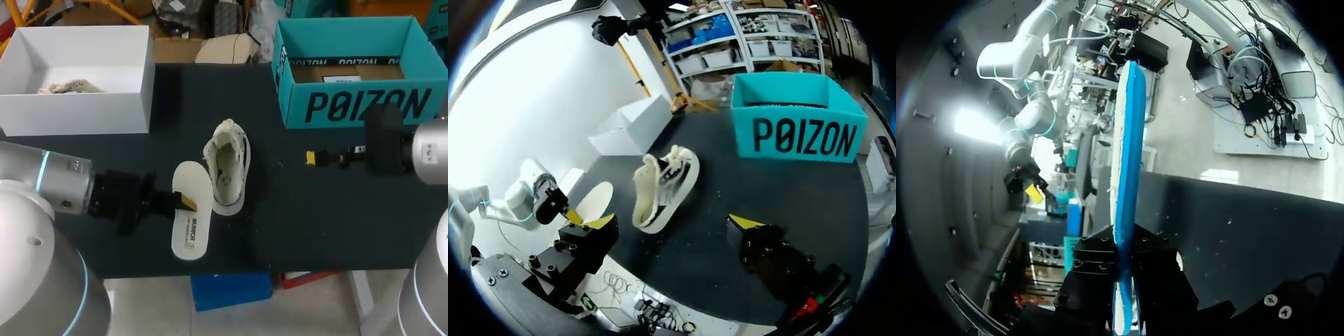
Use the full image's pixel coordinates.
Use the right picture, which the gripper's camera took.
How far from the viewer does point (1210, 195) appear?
0.599ft

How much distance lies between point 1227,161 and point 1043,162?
4923 millimetres

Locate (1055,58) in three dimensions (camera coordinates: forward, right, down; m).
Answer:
(3.710, -2.481, -4.055)

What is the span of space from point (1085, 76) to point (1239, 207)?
2.149m

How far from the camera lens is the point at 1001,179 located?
321.5 cm

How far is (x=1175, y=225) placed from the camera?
23.4 centimetres

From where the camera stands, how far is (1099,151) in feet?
4.579

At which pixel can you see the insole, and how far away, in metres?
(1127, 161), 0.073 metres

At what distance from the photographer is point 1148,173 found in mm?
346

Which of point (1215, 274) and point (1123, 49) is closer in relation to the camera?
point (1215, 274)

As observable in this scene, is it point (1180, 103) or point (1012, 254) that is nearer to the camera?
point (1180, 103)

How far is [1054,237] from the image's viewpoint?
5.983 ft

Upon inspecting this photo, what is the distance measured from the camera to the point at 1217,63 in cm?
54.9

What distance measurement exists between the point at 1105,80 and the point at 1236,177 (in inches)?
78.06

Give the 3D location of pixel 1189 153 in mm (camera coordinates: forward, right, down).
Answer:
(1157, 549, -156)

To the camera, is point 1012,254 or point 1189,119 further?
point 1012,254

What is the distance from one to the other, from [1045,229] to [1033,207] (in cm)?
332.0

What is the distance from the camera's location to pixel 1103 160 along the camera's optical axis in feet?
4.744
